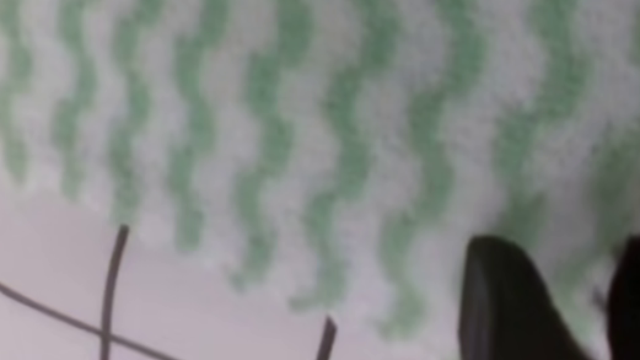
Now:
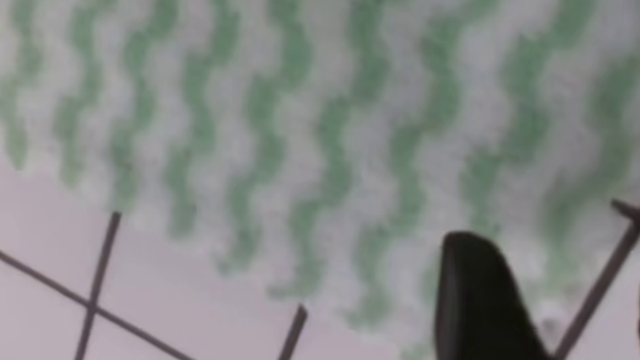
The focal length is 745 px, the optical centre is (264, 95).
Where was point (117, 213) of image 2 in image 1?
[124, 228]
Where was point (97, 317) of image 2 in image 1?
[114, 346]
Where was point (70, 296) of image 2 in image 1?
[82, 327]
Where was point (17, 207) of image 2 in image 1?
[19, 228]
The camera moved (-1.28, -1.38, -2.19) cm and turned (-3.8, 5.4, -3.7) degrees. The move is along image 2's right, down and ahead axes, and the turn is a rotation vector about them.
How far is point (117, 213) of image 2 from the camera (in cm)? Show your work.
In image 1: (124, 228)
Lens distortion: small
Corrected for the turn = (124, 228) rotated by (3.8, -5.4, 3.7) degrees = (45, 168)
Disparity in x = 45 − 117 = -72 px
Pixels from centre = 45 − 264 = -219 px
Depth = (focal length × move right − pixels from centre × move ahead) ÷ disparity = (745 × (-1.28) − (-219) × (-2.19)) ÷ (-72) = (-953.6 − 479.61) ÷ (-72) = -1433.21 ÷ (-72) = 19.9 cm
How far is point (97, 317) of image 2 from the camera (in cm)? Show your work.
In image 1: (114, 346)
Lens distortion: small
Corrected for the turn = (114, 346) rotated by (3.8, -5.4, 3.7) degrees = (29, 285)
Disparity in x = 29 − 97 = -68 px
Pixels from centre = 29 − 264 = -235 px
Depth = (focal length × move right − pixels from centre × move ahead) ÷ disparity = (745 × (-1.28) − (-235) × (-2.19)) ÷ (-68) = (-953.6 − 514.65) ÷ (-68) = -1468.25 ÷ (-68) = 21.6 cm
